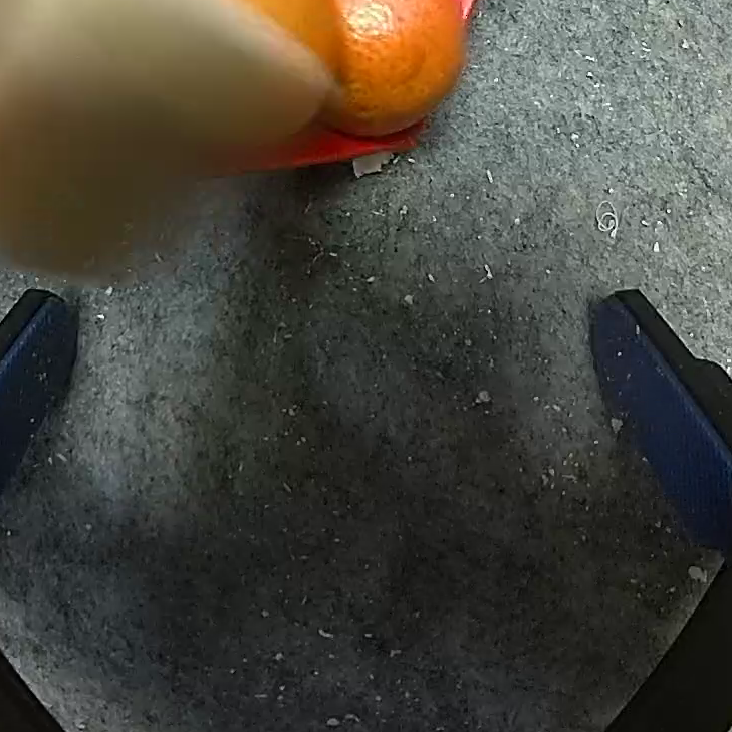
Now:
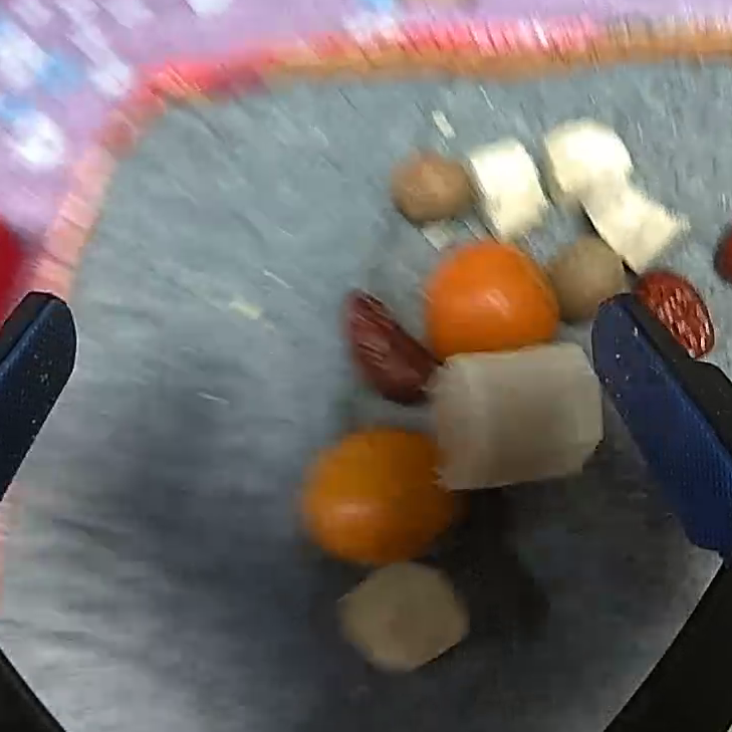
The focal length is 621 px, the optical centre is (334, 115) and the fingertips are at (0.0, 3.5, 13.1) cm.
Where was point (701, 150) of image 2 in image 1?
[720, 77]
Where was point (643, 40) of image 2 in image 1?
out of view
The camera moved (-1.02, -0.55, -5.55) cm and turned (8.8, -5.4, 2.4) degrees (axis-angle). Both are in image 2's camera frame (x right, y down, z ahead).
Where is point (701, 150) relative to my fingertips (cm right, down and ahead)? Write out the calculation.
In image 1: (720, 77)
Lens distortion: significant, but it mostly cancels in the depth
Corrected for the turn = (720, 77) rotated by (-8.8, 5.4, -2.4) degrees = (807, 155)
Disparity in x = 807 − 701 = 106 px
Pixels from centre = 807 − 334 = 473 px
Depth = (focal length × move right − pixels from centre × move ahead) ÷ disparity = (621 × (-1.02) − 473 × (-5.55)) ÷ 106 = (-633.42 − (-2625.15)) ÷ 106 = 1991.73 ÷ 106 = 18.8 cm
Right of the camera ≈ 12.7 cm
Down from the camera ≈ 1.2 cm
Offset = (right, down, depth) − fingertips = (12.7, 1.2, 18.8) − (0.0, 3.5, 13.1) = (12.7, -2.3, 5.7) cm
Between the fingers? no
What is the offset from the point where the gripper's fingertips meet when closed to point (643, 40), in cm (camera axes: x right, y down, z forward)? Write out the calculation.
In image 1: out of view, so can't triangulate
Depth by eye ≈ 22.6 cm
Right of the camera ≈ 12.4 cm
Down from the camera ≈ -3.0 cm
Offset = (right, down, depth) − fingertips = (12.4, -3.0, 22.6) − (0.0, 3.5, 13.1) = (12.4, -6.5, 9.5) cm
Between the fingers? no
